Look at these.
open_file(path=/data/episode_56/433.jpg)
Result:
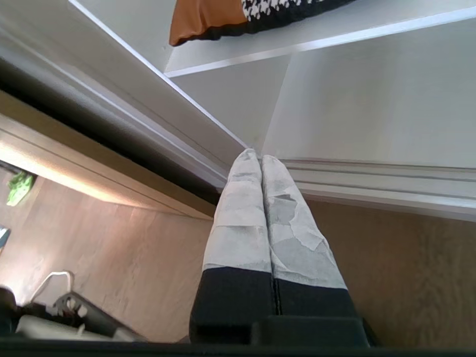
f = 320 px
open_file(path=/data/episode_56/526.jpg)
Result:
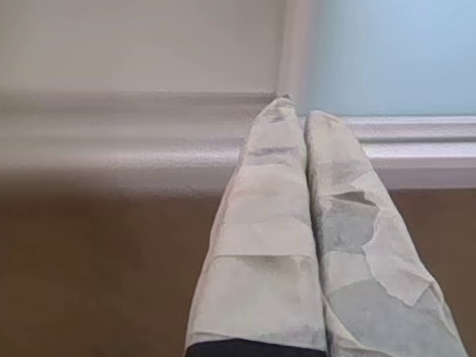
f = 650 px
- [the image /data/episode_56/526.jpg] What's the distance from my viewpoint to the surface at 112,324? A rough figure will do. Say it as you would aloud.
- Seventy-seven centimetres
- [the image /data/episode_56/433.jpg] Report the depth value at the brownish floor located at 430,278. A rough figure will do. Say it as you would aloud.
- Seventy-four centimetres
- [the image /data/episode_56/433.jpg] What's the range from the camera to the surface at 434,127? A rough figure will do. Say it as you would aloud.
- Seventy-nine centimetres
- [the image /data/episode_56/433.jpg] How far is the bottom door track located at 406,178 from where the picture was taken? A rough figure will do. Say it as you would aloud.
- Seventy-nine centimetres
